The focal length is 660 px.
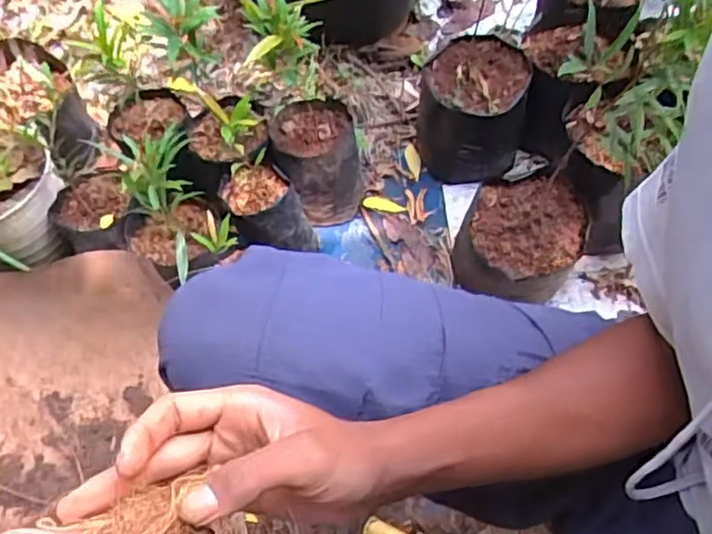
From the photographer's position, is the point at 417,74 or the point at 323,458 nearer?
the point at 323,458

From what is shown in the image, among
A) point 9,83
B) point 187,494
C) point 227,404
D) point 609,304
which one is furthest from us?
point 9,83

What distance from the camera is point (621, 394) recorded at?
40.1 cm

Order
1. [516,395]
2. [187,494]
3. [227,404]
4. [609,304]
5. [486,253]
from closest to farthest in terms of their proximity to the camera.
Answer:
[187,494], [227,404], [516,395], [486,253], [609,304]

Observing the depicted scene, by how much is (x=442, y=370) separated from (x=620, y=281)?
22.48 inches

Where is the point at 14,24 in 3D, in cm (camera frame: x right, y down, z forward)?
(-63.5, -45.1, 123.6)

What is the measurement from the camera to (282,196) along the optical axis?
83.2 centimetres

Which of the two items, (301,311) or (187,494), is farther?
(301,311)

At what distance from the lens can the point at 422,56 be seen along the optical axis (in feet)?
3.51

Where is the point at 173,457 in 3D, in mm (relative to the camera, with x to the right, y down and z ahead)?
(-90, 94, 328)

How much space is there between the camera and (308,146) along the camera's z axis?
90.4 centimetres

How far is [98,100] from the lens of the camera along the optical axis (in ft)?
3.64

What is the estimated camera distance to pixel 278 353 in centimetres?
38.4

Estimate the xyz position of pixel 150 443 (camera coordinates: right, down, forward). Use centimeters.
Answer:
(-9.7, 8.4, 31.4)

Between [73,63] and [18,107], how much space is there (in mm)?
236

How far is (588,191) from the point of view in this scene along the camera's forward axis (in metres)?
0.82

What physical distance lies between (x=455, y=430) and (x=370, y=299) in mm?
102

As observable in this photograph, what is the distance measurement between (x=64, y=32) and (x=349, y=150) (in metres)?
0.70

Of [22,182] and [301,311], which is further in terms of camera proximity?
[22,182]

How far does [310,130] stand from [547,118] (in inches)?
12.70

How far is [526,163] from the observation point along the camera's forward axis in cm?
99.0

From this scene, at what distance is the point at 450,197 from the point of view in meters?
0.96

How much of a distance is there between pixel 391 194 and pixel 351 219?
7.4 cm
